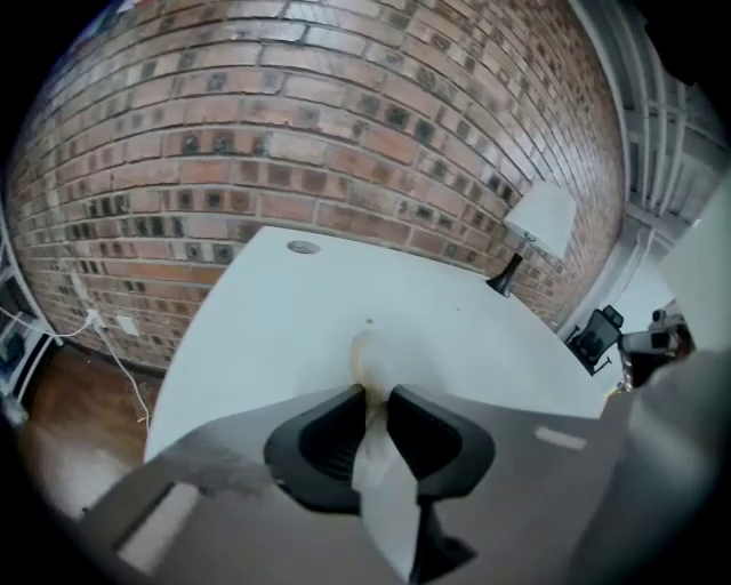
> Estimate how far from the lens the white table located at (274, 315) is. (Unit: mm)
I'd say 153 millimeters.
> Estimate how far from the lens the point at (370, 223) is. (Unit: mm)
I'd say 388 millimeters.
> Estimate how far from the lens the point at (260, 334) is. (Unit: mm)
I'd say 132 millimeters.
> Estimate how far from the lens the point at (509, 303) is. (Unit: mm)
I'd say 439 millimeters.
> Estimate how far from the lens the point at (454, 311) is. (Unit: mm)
I'd say 274 millimeters.
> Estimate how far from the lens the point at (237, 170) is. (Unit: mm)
I'd say 239 millimeters.
